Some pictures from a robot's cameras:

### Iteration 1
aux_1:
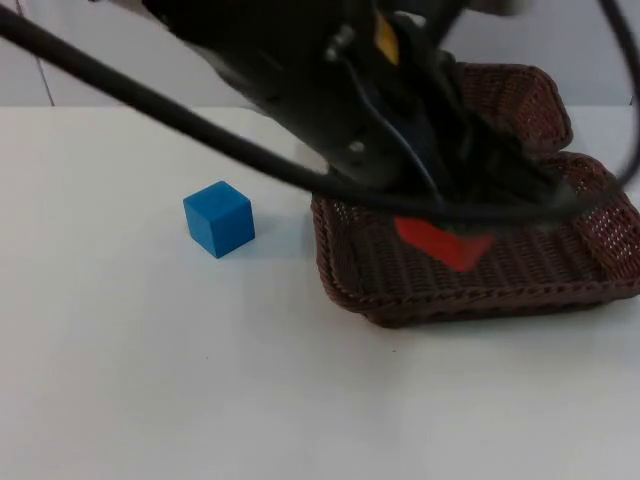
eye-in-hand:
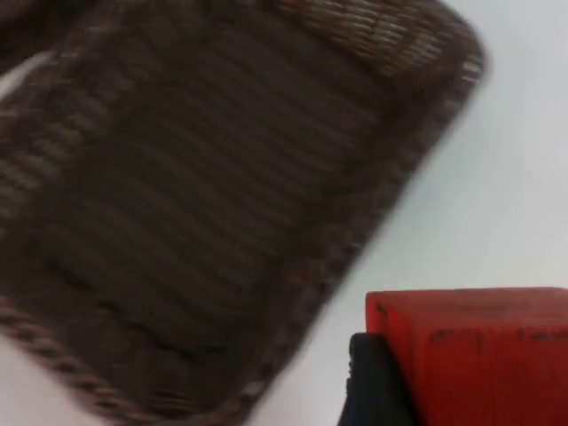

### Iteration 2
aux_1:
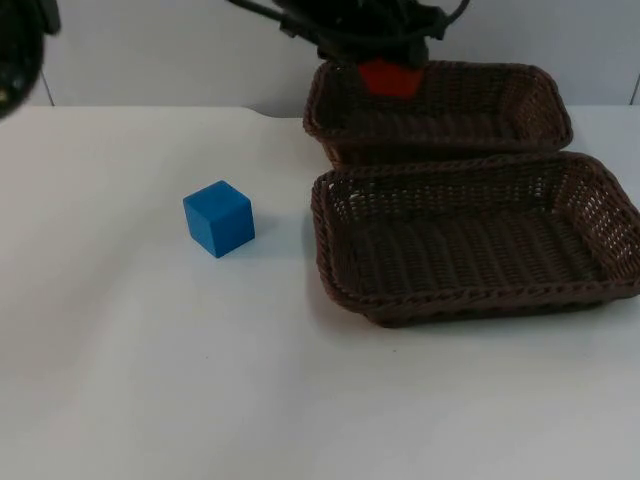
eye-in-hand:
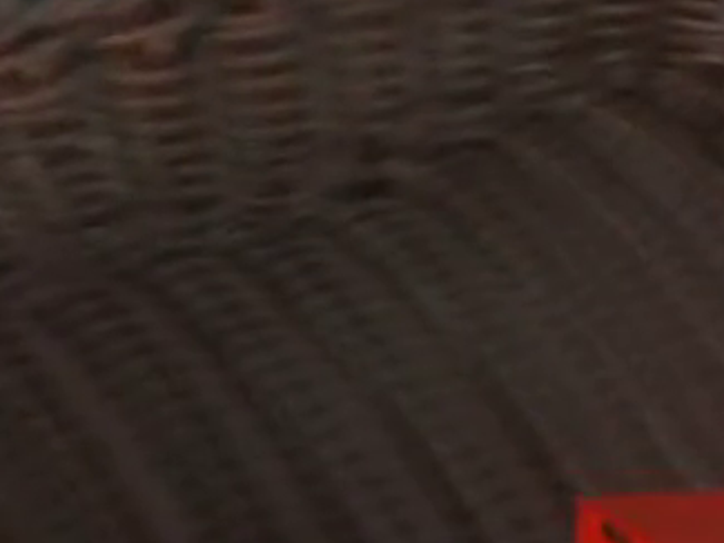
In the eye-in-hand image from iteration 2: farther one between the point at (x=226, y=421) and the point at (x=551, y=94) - the point at (x=551, y=94)
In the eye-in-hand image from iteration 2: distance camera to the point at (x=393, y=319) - 0.276 m
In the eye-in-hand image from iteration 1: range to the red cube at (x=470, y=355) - 0.084 m
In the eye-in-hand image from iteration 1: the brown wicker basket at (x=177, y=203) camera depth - 0.314 m
